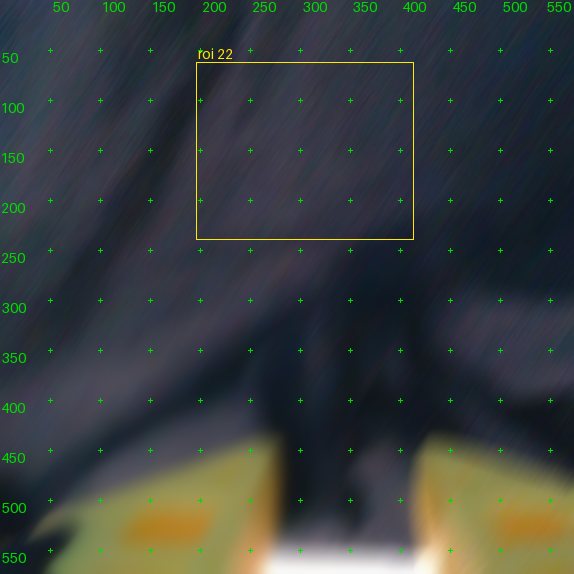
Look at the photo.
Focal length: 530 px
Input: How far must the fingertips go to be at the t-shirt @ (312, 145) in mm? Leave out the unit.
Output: 78
